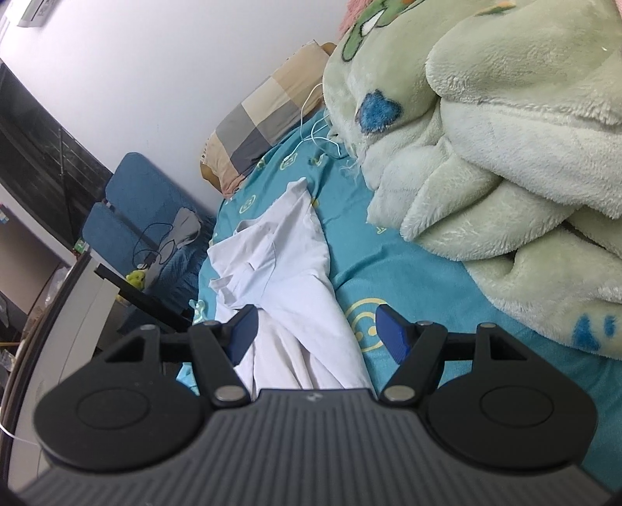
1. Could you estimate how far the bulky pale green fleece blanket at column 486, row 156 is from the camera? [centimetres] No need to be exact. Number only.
15
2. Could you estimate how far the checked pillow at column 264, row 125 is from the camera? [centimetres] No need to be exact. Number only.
102
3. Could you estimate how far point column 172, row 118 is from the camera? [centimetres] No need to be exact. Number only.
119
